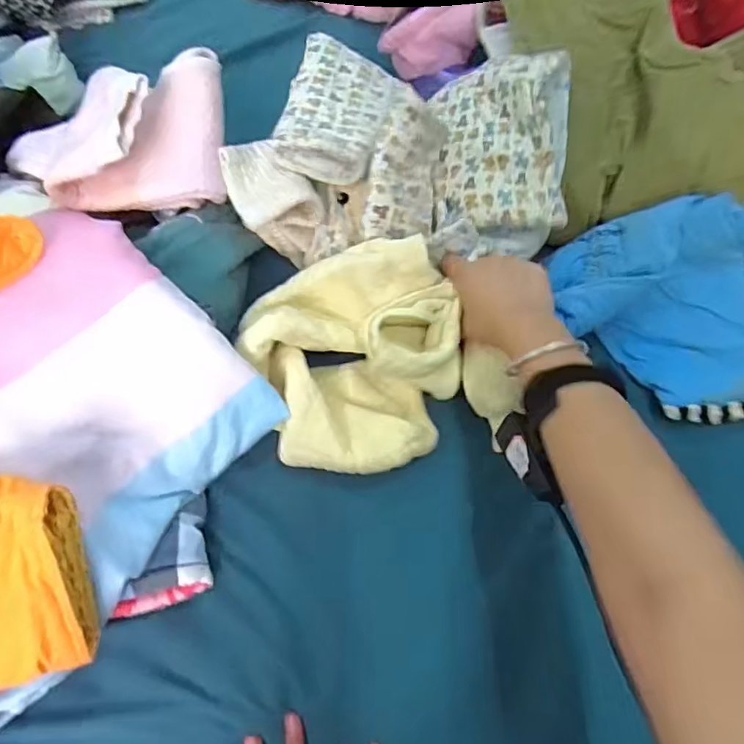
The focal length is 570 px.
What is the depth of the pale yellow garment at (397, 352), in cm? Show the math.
Edge pixels: (277, 450), (508, 362)
True size: about 22.0 cm
Size in the image = sqrt((508 - 277)^2 + (450 - 362)^2) = 247 px
Distance from the camera = focal length * true size / size in the image = 570 * 22.0 / 247 = 50.8 cm
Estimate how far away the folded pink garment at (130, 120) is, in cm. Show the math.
Edge pixels: (10, 146), (221, 146)
True size: about 19.9 cm
Size in the image = 221 - 10 = 211 px
Distance from the camera = focal length * true size / size in the image = 570 * 19.9 / 211 = 53.8 cm
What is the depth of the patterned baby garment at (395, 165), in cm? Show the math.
Edge pixels: (220, 150), (565, 150)
True size: about 34.5 cm
Size in the image = 565 - 220 = 345 px
Distance from the camera = focal length * true size / size in the image = 570 * 34.5 / 345 = 57.0 cm
